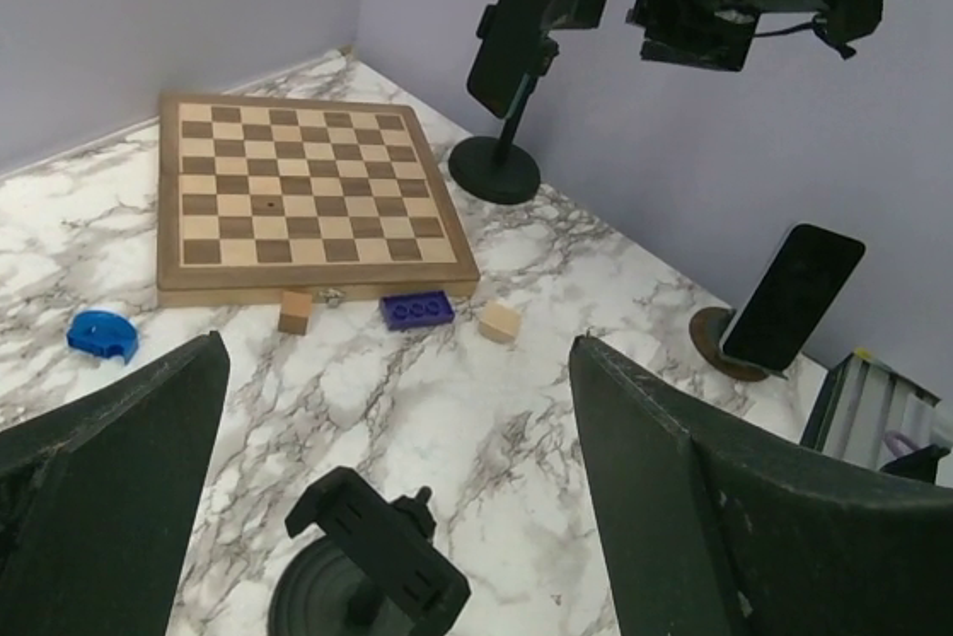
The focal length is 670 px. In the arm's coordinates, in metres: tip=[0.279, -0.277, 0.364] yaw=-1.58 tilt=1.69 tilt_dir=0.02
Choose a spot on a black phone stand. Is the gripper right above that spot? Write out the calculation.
Black phone stand: pixel (381, 568)
Spot straight below the gripper: below the picture
Error right in the picture ≈ 0.022 m
Error up in the picture ≈ 0.015 m
Picture right, in the arm's axes = (cos(yaw), sin(yaw)) = (cos(-1.58), sin(-1.58)) = (-0.009, -1.000)
Picture up, in the arm's axes = (-sin(yaw), cos(yaw)) = (1.000, -0.009)
Move = error right × picture right + error up × picture up = 0.022 × (-0.009, -1.000) + 0.015 × (1.000, -0.009) = (0.015, -0.022) m
Target = tip + move = (0.279, -0.277) + (0.015, -0.022) = (0.294, -0.299) m
Length of the move = √(0.015² + (-0.022)²) = 0.027 m
Lined up (within 0.02 m)? 0.027 ≥ 0.02, so no
